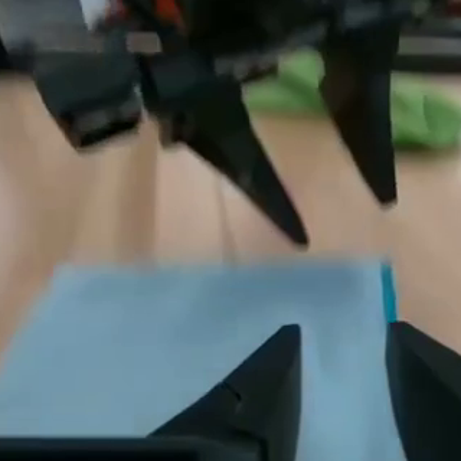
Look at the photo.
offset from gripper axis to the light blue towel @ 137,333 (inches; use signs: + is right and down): -3.4, 2.2
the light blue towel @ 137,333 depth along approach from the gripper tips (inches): 4.0
